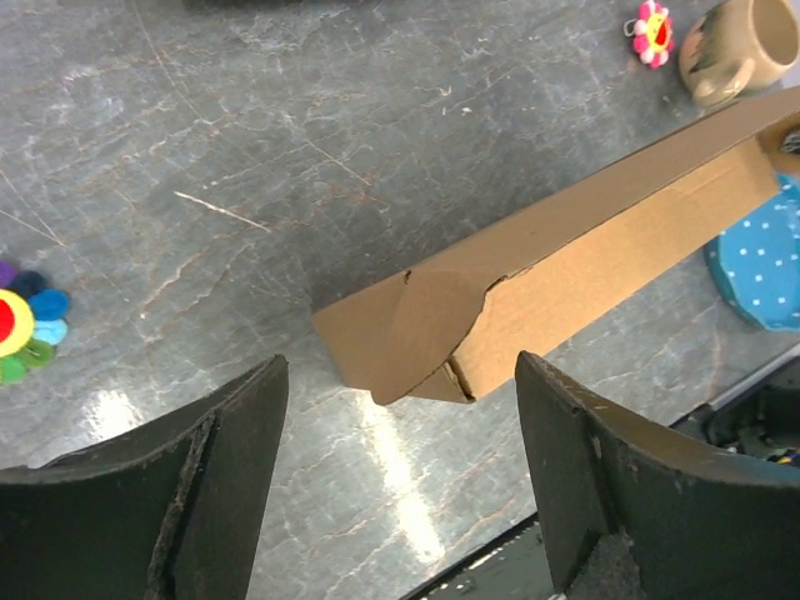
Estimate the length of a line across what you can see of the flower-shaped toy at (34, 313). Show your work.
Real span ≈ 5.8 cm
Endpoints: (34, 271), (34, 368)
Span in pixels = 368 − 271 = 97 px
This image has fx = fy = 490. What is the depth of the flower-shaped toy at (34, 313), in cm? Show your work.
Depth = focal length × real span ÷ span in pixels = 490 × 5.8 ÷ 97 = 29.3 cm
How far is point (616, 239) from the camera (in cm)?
23.6
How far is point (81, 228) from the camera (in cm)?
31.1
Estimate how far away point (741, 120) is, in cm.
27.2
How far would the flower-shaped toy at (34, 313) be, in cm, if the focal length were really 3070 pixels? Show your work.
Depth = focal length × real span ÷ span in pixels = 3070 × 5.8 ÷ 97 = 183.6 cm
